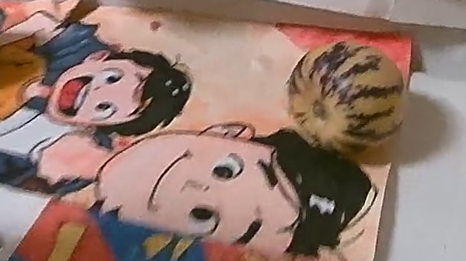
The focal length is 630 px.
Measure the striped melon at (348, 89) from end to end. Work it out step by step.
True span ≈ 4.8 cm
Opposite edges: (328, 148), (364, 45)
Span in pixels = √((364 − 328)² + (148 − 45)²) = 109 px
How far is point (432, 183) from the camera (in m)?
0.260
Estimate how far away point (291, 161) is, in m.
0.282
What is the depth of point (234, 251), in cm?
24.1
